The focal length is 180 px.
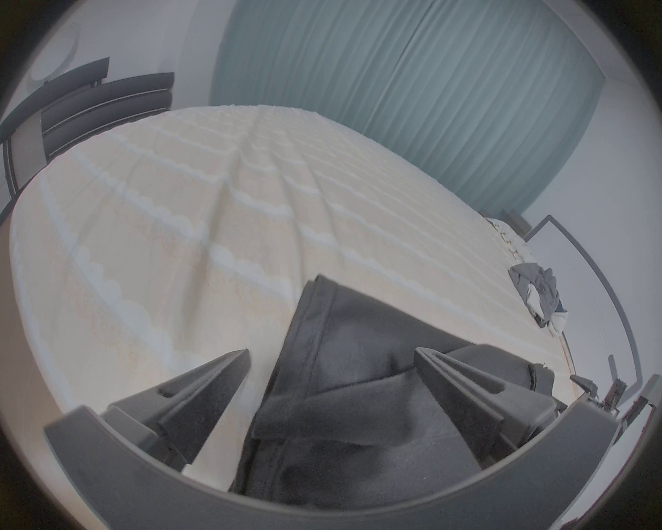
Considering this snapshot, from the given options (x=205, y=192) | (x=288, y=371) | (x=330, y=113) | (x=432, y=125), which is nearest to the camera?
(x=288, y=371)

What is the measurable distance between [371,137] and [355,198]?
1.386 metres

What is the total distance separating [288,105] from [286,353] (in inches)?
72.30

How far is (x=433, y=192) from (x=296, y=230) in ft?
2.376

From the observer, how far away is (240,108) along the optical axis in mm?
422

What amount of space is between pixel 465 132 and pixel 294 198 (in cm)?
165.9

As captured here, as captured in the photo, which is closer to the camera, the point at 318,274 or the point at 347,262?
the point at 318,274

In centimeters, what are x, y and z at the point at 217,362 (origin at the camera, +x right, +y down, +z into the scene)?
(-5.2, 4.5, 6.8)

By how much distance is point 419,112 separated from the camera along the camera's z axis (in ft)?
3.333

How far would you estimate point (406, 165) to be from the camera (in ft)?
2.704

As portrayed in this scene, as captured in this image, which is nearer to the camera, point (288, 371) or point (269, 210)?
point (288, 371)

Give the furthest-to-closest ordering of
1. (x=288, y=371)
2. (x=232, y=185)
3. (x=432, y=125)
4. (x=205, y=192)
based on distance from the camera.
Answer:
(x=432, y=125) > (x=232, y=185) > (x=205, y=192) > (x=288, y=371)

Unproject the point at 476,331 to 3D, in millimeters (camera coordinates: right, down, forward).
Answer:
(200, 90, 193)

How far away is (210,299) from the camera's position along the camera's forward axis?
0.336 ft

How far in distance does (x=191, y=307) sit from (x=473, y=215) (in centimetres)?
126.2

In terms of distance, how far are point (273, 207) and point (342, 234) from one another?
8.1 centimetres

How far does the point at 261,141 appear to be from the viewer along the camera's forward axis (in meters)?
0.283

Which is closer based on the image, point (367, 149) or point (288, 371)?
point (288, 371)

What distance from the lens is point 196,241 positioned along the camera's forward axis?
11.4cm

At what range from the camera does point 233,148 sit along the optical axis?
222 millimetres

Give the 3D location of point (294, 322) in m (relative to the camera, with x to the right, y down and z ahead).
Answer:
(-0.024, 0.038, 0.115)

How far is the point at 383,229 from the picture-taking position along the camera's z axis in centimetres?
24.5

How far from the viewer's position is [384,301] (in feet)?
0.533
